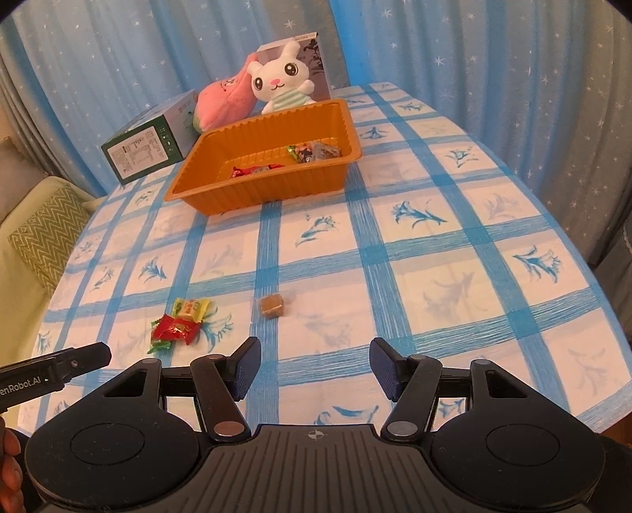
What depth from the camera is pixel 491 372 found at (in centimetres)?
7.6

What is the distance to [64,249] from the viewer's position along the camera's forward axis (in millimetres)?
939

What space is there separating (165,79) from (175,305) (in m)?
0.891

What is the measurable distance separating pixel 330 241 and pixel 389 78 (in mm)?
683

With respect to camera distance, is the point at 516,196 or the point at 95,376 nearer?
the point at 95,376

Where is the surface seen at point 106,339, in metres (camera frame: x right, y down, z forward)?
(-0.277, 0.089, 0.312)

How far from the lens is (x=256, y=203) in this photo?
407 millimetres

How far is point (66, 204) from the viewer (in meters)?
0.957

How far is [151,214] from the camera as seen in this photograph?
1.576ft

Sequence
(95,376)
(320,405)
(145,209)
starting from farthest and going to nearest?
(145,209)
(95,376)
(320,405)

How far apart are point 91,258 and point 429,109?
739 mm

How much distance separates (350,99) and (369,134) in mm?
238

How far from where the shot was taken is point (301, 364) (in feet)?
0.809

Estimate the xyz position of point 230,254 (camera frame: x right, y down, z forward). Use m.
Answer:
(-0.106, -0.023, 0.360)

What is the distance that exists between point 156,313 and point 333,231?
23.8 cm

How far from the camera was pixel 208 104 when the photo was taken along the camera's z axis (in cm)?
57.7

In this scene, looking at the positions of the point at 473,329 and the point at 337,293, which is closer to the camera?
the point at 473,329

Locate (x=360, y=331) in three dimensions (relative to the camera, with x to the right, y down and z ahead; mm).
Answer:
(39, 51, 254)

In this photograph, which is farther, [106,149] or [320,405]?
[106,149]

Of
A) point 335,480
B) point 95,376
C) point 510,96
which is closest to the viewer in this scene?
point 335,480

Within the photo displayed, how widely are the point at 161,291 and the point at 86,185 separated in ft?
4.587

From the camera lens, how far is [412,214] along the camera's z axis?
0.335 m

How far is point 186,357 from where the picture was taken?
0.898 ft
